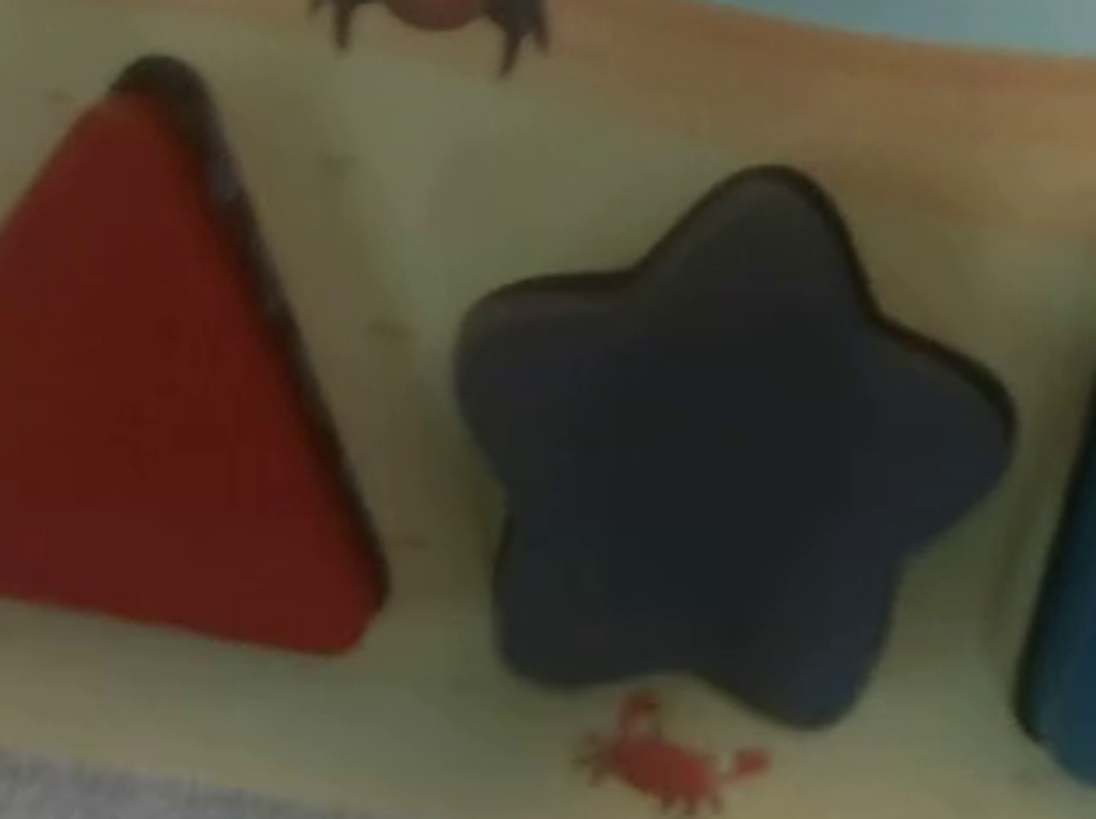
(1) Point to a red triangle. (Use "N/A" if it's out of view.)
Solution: [113, 393]
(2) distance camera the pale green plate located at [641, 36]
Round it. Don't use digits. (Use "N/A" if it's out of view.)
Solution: N/A
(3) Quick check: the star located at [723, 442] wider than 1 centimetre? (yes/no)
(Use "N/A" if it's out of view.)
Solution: yes
